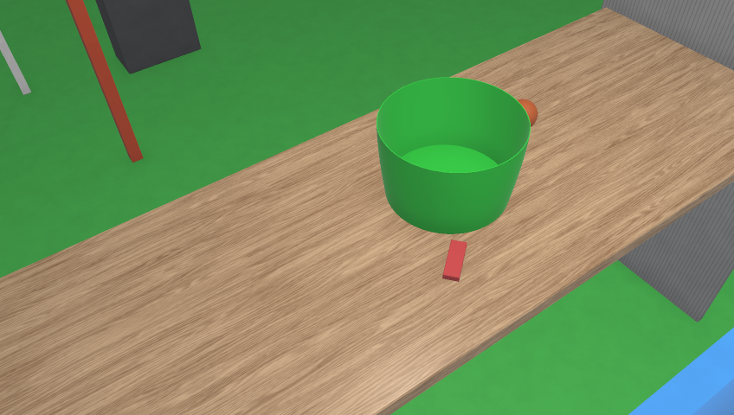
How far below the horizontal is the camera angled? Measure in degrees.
46 deg
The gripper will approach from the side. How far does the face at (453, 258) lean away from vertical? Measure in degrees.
90 deg
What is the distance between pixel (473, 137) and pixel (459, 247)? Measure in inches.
10 in
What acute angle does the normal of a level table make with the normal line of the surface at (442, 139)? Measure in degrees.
82 deg
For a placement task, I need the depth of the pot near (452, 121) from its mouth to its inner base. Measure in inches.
5 in
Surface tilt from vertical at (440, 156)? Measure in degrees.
90 deg
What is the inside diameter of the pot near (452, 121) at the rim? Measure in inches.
9 in
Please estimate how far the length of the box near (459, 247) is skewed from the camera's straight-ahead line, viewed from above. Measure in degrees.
17 deg
